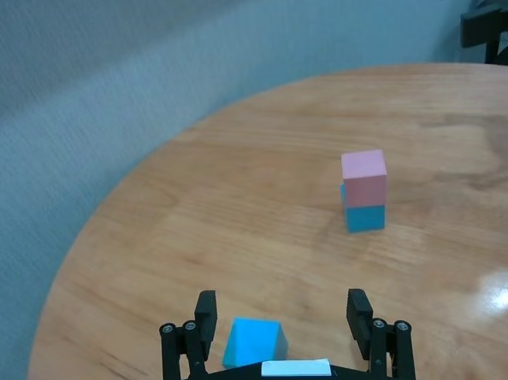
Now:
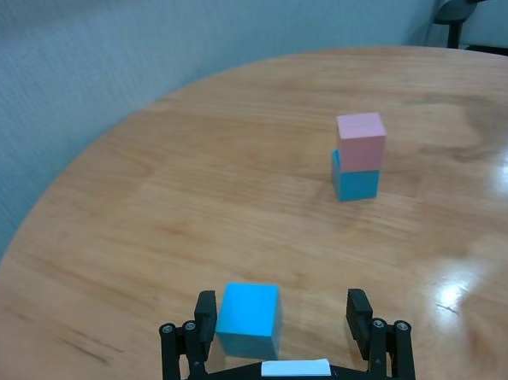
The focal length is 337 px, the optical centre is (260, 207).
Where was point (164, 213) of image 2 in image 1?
[187, 244]
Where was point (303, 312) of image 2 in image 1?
[307, 344]
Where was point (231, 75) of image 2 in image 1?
[254, 101]
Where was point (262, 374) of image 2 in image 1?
on the gripper
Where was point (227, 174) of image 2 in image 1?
[245, 205]
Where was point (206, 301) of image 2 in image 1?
on the gripper
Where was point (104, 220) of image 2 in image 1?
[136, 250]
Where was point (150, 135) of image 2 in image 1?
[178, 165]
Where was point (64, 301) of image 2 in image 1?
[100, 326]
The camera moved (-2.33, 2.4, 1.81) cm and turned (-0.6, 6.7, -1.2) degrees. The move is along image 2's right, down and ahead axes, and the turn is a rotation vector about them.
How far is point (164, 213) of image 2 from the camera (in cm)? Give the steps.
Same point in image 1: (187, 244)
Lens distortion: small
With the camera's turn undone = (187, 244) rotated by (0.6, -6.7, 1.2) degrees = (144, 240)
Parallax in y = 240 - 213 = 27 px
Pixels from centre = 240 - 207 = 33 px
Depth = (focal length * move down - pixels from centre * move ahead) / parallax = (337 * 2.4 - 33 * 1.81) / 27 = (808.8 - 59.73) / 27 = 749.07 / 27 = 27.7 cm
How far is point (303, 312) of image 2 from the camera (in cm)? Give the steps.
Same point in image 1: (307, 344)
Lens distortion: small
With the camera's turn undone = (307, 344) rotated by (0.6, -6.7, 1.2) degrees = (264, 339)
Parallax in x = 264 - 303 = -39 px
Pixels from centre = 264 - 260 = 4 px
Depth = (focal length * move right - pixels from centre * move ahead) / parallax = (337 * (-2.33) - 4 * 1.81) / (-39) = (-785.21 - 7.24) / (-39) = -792.45 / (-39) = 20.3 cm
